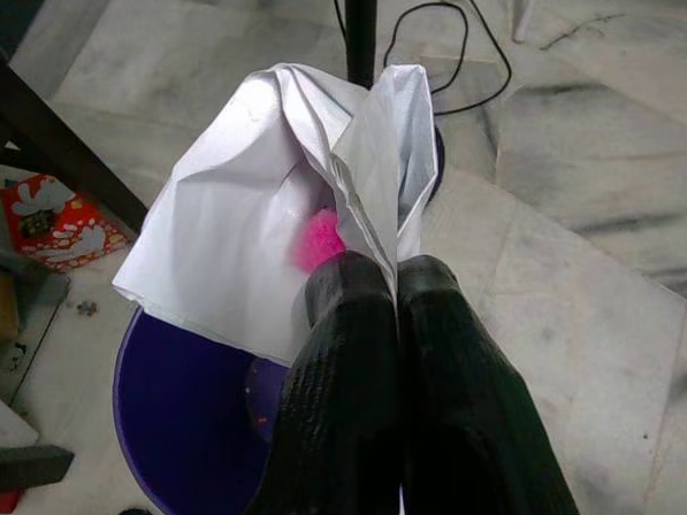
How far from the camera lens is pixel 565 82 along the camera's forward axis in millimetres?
855

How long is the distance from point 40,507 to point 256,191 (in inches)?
30.44

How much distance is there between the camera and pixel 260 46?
2.917ft

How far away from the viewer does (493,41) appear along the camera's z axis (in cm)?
87.7

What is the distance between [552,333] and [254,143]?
2.341ft

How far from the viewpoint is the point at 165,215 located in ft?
0.37

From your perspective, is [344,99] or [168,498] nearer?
[344,99]

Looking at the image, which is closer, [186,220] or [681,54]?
[186,220]

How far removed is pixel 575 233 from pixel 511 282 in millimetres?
145

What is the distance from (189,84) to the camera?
2.842 feet

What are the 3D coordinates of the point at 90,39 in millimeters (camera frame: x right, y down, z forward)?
(-488, -420, 897)

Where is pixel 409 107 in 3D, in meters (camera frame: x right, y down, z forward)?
(0.016, -0.036, 0.113)

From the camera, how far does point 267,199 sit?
0.12 metres

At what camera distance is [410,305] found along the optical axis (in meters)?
0.07

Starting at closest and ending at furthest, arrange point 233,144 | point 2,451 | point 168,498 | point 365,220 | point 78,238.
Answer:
point 365,220
point 233,144
point 168,498
point 2,451
point 78,238

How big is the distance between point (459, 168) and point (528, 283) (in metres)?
0.23

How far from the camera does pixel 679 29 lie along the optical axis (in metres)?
0.88

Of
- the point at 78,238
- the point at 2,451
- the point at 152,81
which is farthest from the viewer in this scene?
the point at 152,81

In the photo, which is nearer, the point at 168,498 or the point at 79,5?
the point at 168,498

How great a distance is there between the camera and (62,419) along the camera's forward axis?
0.70 meters

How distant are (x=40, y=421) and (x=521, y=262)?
0.78 m

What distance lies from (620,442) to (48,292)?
902mm

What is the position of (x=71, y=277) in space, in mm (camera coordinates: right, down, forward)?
(-445, 33, 768)
